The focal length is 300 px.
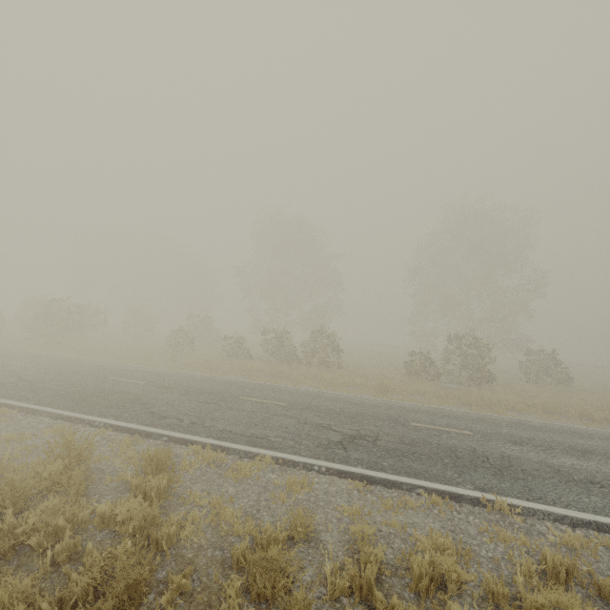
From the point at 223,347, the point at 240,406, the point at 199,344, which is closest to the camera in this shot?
the point at 240,406

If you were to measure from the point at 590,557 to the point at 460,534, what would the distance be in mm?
1835

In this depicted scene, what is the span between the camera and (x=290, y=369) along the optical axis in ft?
62.0

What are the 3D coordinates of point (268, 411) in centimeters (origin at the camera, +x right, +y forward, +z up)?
(-116, 968, -337)

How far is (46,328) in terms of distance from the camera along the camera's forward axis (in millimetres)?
22016

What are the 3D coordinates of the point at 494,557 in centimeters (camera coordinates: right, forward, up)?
(274, 442, -365)

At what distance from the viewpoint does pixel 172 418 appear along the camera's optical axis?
8.45 meters

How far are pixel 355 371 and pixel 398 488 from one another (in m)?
13.8

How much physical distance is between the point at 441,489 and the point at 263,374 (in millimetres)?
12494

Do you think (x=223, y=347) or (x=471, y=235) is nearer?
(x=223, y=347)

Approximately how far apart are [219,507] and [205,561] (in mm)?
1134

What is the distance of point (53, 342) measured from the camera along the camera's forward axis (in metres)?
21.0

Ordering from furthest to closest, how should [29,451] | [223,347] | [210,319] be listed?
1. [210,319]
2. [223,347]
3. [29,451]

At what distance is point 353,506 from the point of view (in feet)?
17.1

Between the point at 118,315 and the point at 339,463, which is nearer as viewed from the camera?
the point at 339,463

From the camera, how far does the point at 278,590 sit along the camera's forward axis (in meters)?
3.49

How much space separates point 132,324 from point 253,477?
29.7 m

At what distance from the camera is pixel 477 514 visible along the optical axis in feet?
17.8

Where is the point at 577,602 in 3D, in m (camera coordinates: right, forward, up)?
(2.86, 3.21, -3.13)

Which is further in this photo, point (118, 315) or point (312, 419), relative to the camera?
point (118, 315)
